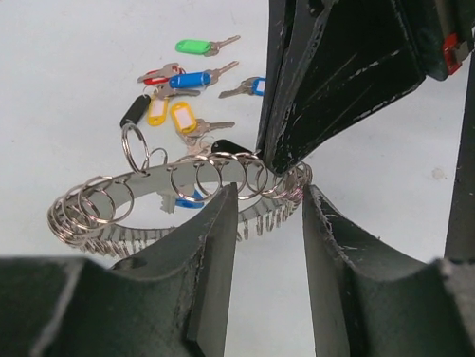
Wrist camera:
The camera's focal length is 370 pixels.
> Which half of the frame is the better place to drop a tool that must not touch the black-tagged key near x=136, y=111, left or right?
right
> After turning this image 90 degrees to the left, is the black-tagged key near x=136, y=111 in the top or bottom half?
bottom
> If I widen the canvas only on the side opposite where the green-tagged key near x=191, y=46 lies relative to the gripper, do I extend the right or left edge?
right
